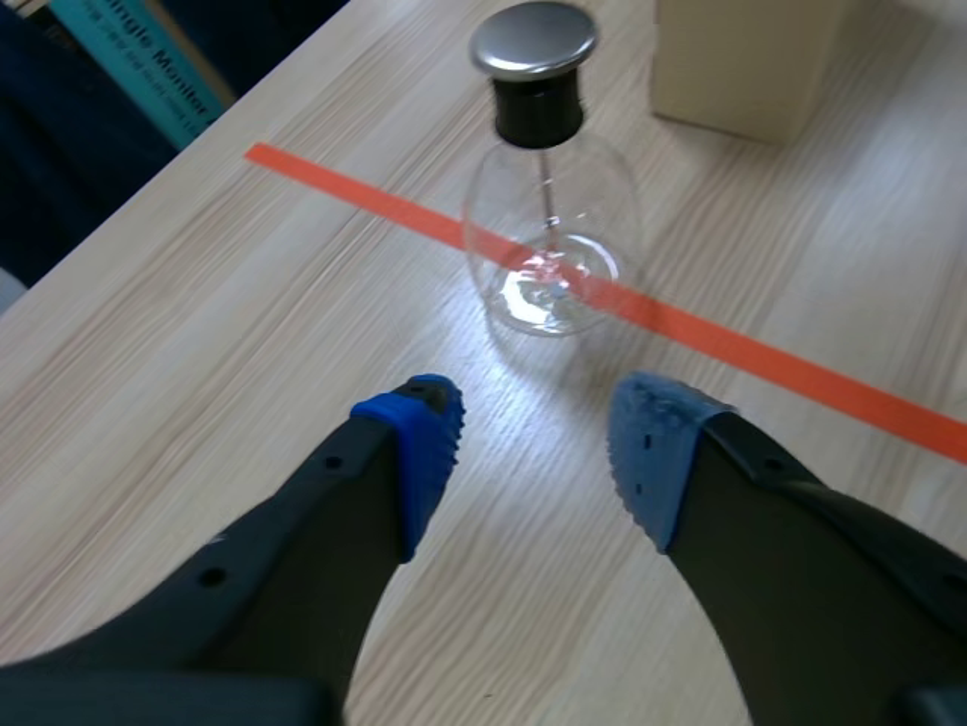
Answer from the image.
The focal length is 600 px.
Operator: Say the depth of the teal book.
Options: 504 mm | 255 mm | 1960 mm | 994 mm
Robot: 504 mm
